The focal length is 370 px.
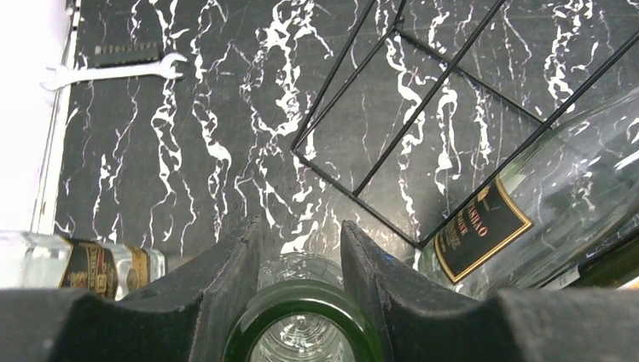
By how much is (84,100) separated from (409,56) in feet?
1.249

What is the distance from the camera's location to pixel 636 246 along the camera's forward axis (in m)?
0.266

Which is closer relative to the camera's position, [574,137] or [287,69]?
[574,137]

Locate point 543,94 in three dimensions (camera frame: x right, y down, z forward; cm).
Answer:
(25.2, -9.7, 42.0)

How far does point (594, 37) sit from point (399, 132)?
0.915 ft

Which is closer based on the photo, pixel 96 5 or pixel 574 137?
pixel 574 137

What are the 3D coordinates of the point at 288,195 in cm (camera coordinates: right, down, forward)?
(-3.3, 1.5, 39.1)

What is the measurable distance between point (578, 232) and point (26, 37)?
0.585 m

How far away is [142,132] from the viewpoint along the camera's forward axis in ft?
1.330

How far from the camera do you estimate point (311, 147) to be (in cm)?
40.4

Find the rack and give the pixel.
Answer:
(403, 118)

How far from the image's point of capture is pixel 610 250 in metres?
0.282

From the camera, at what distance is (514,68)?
0.427 metres

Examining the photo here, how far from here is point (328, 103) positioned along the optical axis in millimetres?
413

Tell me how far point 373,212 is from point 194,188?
0.629ft

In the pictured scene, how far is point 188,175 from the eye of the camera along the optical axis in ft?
1.295

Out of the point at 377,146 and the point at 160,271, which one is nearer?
the point at 160,271

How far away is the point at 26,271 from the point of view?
191 millimetres
